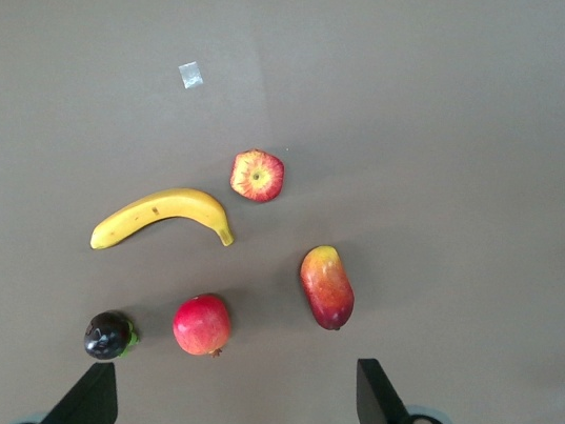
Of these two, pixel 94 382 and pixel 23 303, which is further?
pixel 23 303

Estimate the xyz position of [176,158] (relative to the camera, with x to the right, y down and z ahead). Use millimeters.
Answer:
(-144, -72, 546)

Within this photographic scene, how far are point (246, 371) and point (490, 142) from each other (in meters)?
0.49

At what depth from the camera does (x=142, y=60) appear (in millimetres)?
518

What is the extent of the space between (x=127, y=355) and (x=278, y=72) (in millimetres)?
459

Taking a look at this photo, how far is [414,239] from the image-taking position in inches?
23.94

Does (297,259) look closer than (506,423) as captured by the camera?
Yes

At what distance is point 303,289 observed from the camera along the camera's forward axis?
602 mm

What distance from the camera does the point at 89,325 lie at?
54.2 cm

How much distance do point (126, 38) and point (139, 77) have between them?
0.163 ft

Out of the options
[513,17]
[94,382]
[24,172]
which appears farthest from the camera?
[513,17]

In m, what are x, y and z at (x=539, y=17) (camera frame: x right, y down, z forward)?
(0.350, -0.266, 0.570)

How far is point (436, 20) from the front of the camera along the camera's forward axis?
1.816ft

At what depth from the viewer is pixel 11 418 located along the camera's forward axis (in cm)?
58.9

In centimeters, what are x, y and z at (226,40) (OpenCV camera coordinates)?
(-7.3, -22.2, 52.6)

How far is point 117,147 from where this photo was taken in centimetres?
53.4

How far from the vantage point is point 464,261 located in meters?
0.62

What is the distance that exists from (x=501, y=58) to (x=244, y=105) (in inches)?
14.21

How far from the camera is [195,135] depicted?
54.3 cm

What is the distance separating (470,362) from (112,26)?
0.72 meters

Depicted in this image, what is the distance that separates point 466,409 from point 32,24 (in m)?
0.85

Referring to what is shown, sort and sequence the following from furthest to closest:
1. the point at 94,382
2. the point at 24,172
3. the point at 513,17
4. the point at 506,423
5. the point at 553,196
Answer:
the point at 506,423 > the point at 553,196 > the point at 513,17 > the point at 24,172 > the point at 94,382

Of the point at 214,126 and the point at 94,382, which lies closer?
the point at 94,382
